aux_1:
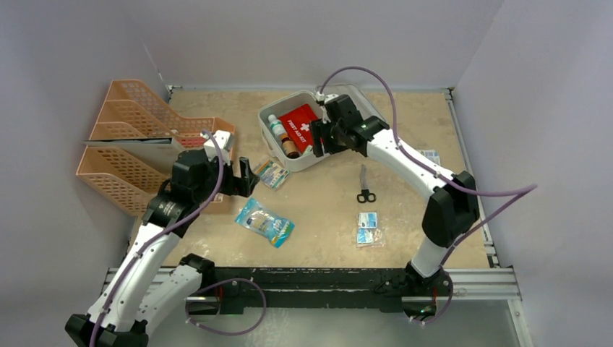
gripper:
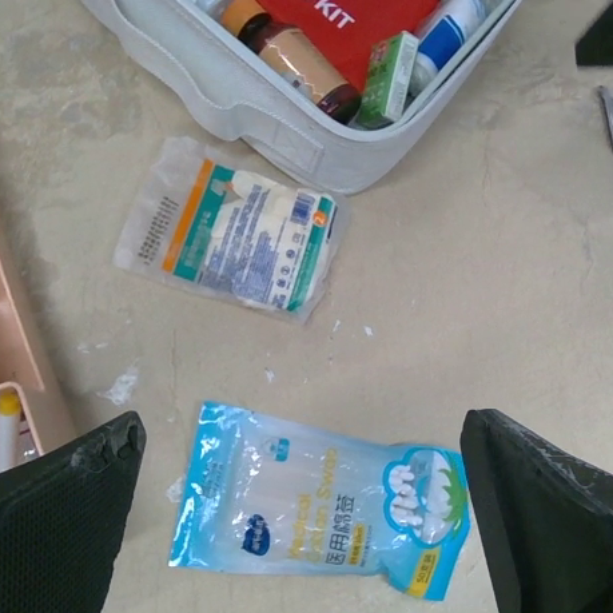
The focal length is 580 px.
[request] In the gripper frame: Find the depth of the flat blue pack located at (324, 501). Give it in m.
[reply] About 0.337 meters from the camera.
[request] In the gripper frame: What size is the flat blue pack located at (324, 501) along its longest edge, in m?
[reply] I'd guess 0.175 meters.
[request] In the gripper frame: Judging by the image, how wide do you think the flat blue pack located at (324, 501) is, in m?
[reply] Around 0.081 meters, I'd say.
